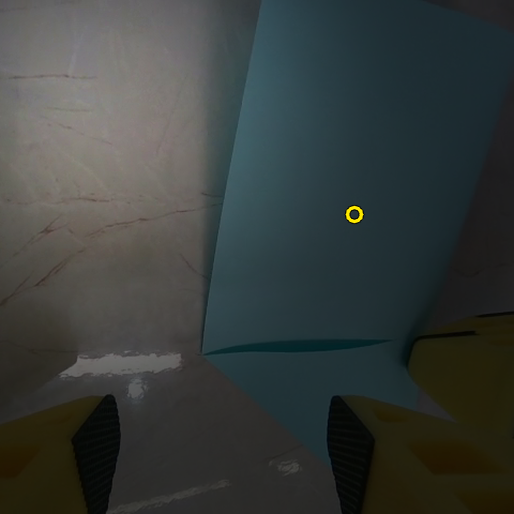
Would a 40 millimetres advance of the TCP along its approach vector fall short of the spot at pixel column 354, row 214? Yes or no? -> yes
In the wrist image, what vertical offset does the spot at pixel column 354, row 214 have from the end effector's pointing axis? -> Move 23 millimetres up.
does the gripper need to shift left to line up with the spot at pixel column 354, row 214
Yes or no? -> no
